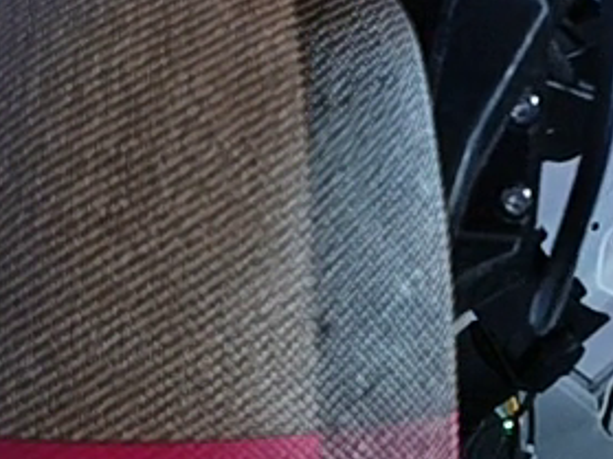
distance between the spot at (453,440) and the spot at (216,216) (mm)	41
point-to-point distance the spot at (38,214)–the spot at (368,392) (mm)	40
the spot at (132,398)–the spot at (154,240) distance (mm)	16
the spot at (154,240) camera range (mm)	75
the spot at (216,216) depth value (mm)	77
